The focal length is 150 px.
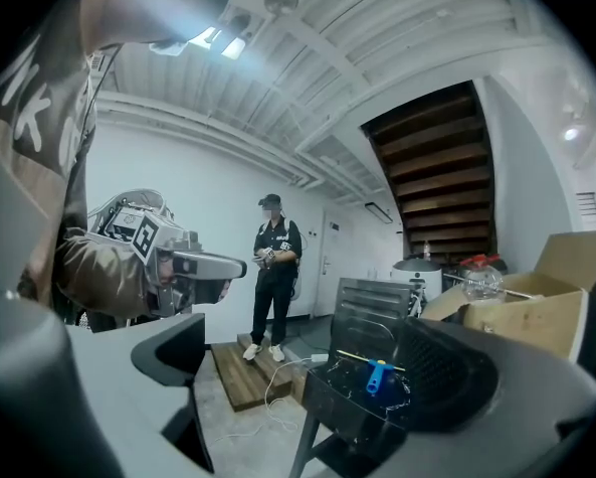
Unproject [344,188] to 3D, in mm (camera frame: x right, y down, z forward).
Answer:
(854, -933, 2693)

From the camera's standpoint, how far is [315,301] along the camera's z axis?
260.5cm

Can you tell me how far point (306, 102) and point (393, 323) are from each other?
2.166 m

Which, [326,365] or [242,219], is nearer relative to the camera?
[326,365]

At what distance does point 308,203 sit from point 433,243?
2.214m

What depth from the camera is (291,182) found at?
2382mm

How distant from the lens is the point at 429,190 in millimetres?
1481

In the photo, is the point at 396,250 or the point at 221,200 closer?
the point at 221,200

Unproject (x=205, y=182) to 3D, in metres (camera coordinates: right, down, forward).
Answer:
(-1.154, -0.714, 1.683)

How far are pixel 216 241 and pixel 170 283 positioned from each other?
173.7 cm

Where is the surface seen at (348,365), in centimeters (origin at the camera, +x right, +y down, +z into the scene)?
(17.4, 43.3, 41.5)

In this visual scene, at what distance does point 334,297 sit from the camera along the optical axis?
9.571ft

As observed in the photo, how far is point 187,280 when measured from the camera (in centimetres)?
21.0

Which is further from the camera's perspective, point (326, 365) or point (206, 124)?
point (206, 124)

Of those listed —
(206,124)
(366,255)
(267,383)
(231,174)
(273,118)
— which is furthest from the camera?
(366,255)

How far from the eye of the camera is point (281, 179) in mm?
2395

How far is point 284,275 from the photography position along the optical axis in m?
1.422

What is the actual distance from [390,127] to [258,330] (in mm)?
2539

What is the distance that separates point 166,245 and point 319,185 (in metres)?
2.927

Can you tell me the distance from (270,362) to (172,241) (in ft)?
5.234

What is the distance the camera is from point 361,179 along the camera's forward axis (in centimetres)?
263.7

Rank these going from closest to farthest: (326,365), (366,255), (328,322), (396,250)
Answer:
(326,365) < (328,322) < (366,255) < (396,250)

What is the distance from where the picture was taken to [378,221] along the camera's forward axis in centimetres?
427.5
